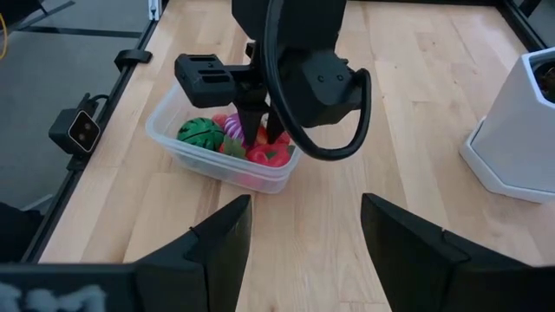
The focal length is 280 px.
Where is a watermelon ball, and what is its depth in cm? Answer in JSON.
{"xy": [201, 133], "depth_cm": 32.3}
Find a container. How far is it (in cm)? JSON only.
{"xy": [264, 178], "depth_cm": 28.4}
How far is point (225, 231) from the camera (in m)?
0.073
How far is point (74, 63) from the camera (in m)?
1.695
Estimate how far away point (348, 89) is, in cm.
21.4
